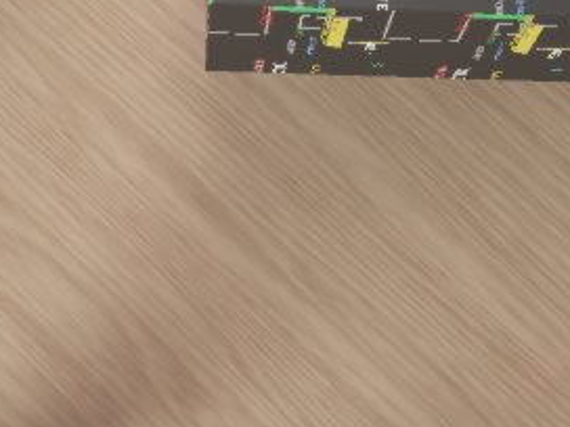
<question>Please tell me the depth of the surface at [403, 57] as seen from the camera. I need it in meters.</question>
<answer>approximately 0.613 meters</answer>
<question>What is the true 3D distance from the surface at [34, 158] to the surface at [250, 57]? I need it in meters.</question>
<answer>approximately 0.104 meters</answer>
<question>How far does the camera sit from the surface at [522, 30]? I need it in meters.</question>
<answer>approximately 0.585 meters</answer>
<question>Would you say the surface at [323, 36] lies more than 0.42 meters from where the camera is? Return a boolean.</question>
<answer>true</answer>
<question>Checking: how far is the surface at [309, 40] from my camera right now? I need it in meters.</question>
<answer>approximately 0.596 meters</answer>
<question>how far is the surface at [323, 36] from the surface at [432, 350] in real life
I need it in meters.</question>
<answer>approximately 0.143 meters</answer>
